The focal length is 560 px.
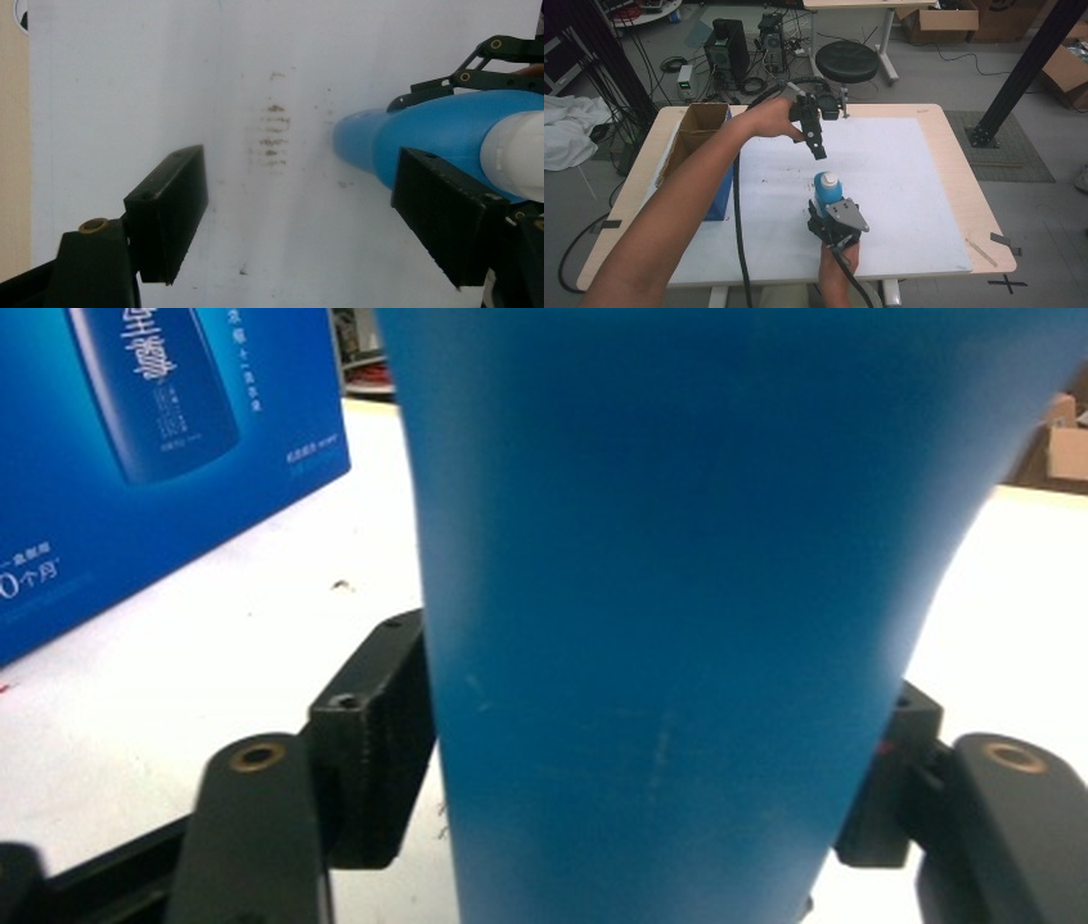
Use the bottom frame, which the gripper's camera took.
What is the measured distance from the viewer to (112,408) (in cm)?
23.4

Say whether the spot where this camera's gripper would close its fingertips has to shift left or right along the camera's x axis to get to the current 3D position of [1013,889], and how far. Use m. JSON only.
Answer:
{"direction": "right", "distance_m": 0.032}

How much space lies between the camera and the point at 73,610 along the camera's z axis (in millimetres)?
239

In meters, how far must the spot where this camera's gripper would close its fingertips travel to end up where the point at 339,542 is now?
0.237

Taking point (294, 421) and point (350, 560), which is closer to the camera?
point (350, 560)

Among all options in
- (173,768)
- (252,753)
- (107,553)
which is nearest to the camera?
(252,753)

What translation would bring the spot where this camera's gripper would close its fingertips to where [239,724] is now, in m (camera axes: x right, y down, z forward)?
(-0.119, 0.033, 0.089)

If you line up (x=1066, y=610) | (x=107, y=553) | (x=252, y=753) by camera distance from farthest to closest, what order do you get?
(x=1066, y=610), (x=107, y=553), (x=252, y=753)

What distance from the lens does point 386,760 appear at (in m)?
0.075

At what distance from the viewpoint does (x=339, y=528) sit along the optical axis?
325 millimetres

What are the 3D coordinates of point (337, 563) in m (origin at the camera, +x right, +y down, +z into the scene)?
(-0.108, -0.027, 0.292)

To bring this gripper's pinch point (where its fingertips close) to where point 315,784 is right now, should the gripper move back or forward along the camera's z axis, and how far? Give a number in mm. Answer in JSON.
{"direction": "back", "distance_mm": 46}

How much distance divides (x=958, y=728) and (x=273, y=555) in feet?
1.054

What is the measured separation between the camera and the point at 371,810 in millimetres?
73

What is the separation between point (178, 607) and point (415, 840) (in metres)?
0.175

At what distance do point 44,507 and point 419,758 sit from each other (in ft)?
0.765

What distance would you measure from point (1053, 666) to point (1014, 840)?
256 mm

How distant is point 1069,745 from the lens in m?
0.202

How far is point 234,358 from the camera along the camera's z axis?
0.925 feet

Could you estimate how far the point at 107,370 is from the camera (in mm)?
228

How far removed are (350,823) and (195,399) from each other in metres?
0.275

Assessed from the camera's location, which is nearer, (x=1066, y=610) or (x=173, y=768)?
(x=173, y=768)

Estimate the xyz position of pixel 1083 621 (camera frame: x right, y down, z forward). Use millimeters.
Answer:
(259, 3, 265)

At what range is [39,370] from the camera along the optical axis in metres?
0.209

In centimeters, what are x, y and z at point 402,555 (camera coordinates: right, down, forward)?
(-7.6, -3.2, 30.0)

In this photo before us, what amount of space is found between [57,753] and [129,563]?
102 millimetres

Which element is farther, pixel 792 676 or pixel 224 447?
pixel 224 447
